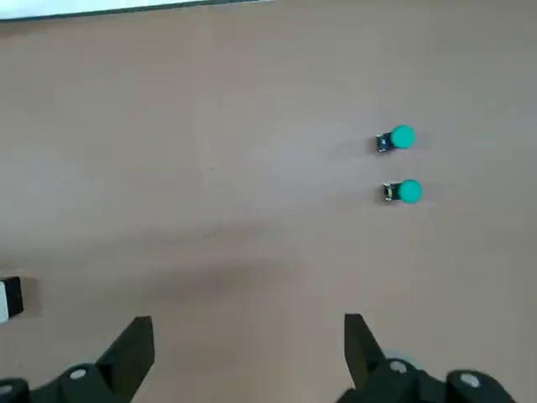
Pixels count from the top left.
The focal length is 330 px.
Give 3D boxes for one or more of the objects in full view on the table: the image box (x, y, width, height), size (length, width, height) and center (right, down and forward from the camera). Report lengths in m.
1. teal push button: [383, 180, 40, 24]; [0.044, 0.034, 0.073]; [0.227, -0.017, 0.559] m

